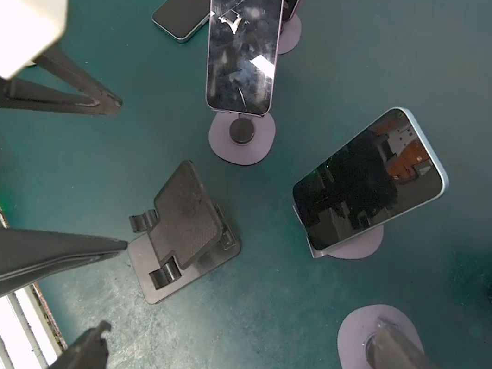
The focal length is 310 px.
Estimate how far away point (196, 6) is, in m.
0.48
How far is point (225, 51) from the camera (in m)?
0.32
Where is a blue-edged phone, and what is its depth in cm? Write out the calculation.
Pixel: (383, 173)
Opposite edges: (345, 145), (384, 222)
Apparent span = √((384 − 345)² + (222 − 145)²) = 86 px
True span ≈ 6.9 cm
Depth = focal length × true span ÷ apparent span = 310 × 6.9 ÷ 86 = 24.9 cm
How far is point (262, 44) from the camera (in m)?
0.31
